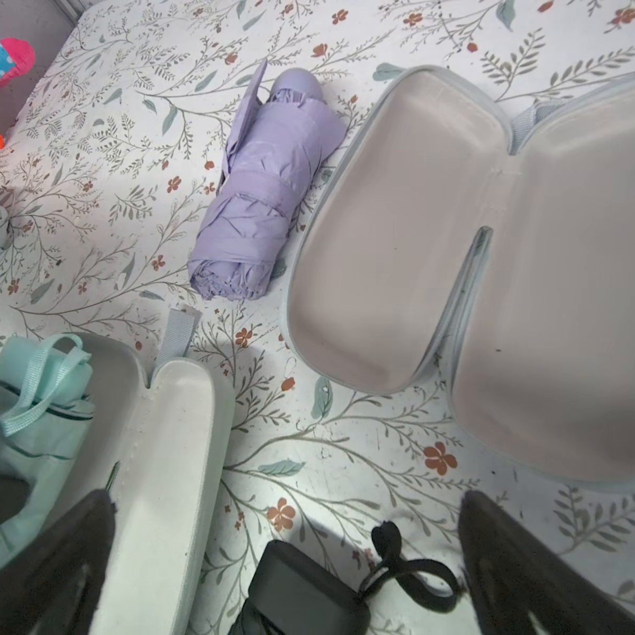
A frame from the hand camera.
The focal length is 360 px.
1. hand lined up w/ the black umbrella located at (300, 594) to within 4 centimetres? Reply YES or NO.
NO
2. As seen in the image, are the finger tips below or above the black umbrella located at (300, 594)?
above
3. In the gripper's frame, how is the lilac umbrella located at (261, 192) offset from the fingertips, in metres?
left 0.019 metres, then up 0.049 metres, then forward 0.176 metres
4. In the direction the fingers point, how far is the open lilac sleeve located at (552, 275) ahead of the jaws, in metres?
around 0.113 metres
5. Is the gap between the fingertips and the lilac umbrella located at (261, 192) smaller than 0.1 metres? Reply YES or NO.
NO
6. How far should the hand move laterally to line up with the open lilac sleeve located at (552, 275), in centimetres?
right 13.8 centimetres
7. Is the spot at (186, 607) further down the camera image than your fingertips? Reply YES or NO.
YES
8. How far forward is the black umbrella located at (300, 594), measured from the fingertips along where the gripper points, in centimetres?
around 2.6 centimetres
